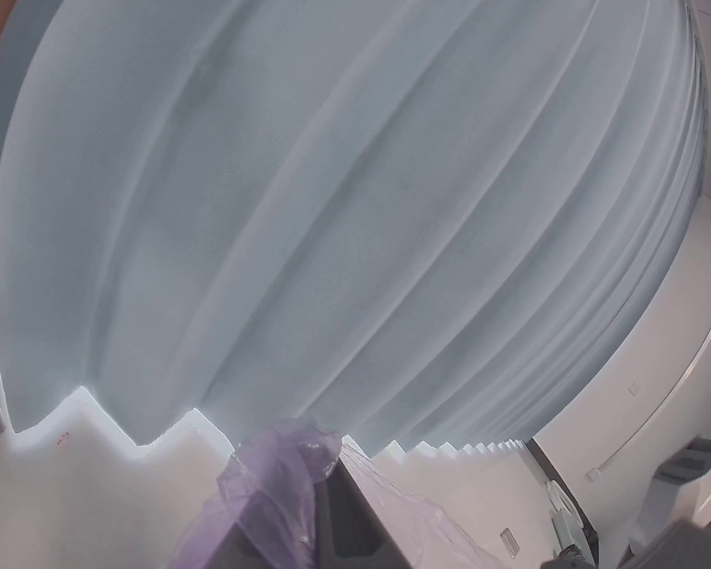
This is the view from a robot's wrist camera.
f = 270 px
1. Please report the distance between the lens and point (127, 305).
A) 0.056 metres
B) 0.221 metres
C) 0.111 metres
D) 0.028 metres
B)
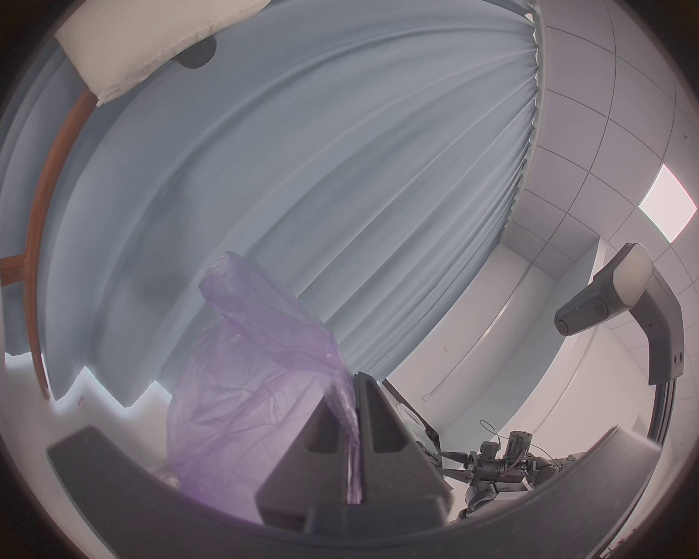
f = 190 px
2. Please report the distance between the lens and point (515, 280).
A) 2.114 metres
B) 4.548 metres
A)
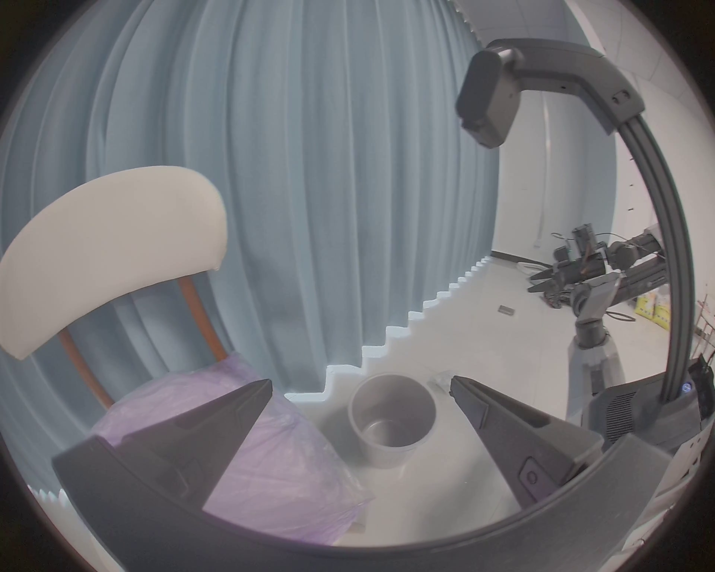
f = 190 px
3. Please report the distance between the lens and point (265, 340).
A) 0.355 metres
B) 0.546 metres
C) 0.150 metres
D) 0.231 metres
B)
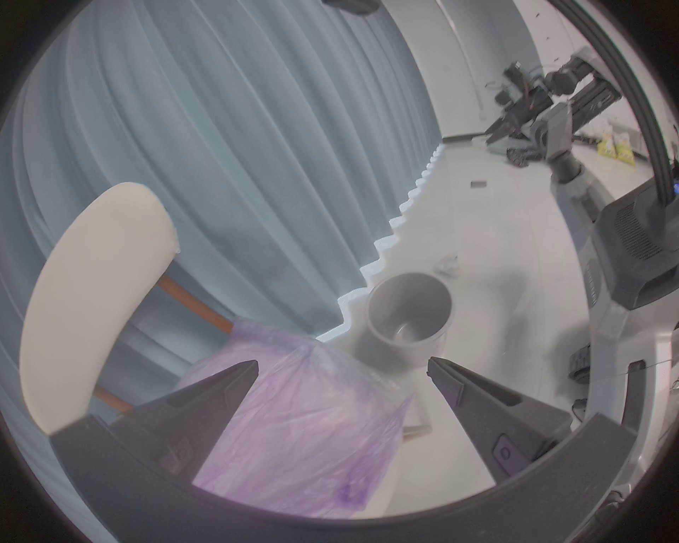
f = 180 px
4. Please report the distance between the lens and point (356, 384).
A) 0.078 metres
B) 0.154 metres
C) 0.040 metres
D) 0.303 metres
B)
